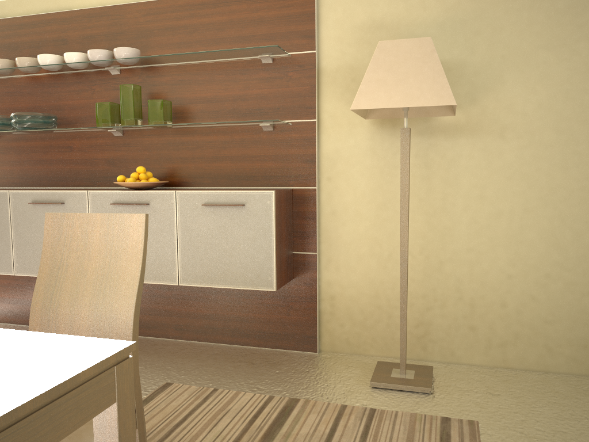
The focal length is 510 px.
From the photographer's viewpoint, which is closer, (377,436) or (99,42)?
(377,436)

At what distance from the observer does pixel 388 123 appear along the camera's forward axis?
2994mm

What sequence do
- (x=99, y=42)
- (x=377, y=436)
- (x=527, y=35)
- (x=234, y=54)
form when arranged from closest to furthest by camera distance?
1. (x=377, y=436)
2. (x=527, y=35)
3. (x=234, y=54)
4. (x=99, y=42)

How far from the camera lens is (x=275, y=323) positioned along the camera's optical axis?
10.7 feet

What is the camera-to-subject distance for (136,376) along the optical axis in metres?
1.49

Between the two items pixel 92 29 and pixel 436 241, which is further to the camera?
pixel 92 29

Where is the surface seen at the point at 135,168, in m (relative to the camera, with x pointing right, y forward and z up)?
(-1.08, 3.46, 0.36)

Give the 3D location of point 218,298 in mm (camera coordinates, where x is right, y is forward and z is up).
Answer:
(-504, 3375, -516)

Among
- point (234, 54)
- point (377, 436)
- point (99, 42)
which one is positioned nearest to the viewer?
point (377, 436)

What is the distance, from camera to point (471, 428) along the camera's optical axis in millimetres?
2253

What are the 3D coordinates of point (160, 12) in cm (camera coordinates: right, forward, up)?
(-87, 330, 135)

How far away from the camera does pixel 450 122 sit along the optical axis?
2895 millimetres

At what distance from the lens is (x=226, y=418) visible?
2.36m

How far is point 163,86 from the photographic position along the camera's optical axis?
334cm

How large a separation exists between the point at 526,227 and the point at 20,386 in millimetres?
2655

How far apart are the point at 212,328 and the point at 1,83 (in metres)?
2.36

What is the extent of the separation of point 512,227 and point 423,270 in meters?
0.55

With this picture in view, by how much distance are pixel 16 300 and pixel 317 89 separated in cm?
276

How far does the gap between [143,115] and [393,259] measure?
1.89 meters

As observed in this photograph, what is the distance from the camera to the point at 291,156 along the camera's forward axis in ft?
10.3

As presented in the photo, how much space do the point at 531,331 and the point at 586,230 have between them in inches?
24.9

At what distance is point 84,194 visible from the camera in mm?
3190

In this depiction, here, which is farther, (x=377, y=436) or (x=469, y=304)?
(x=469, y=304)
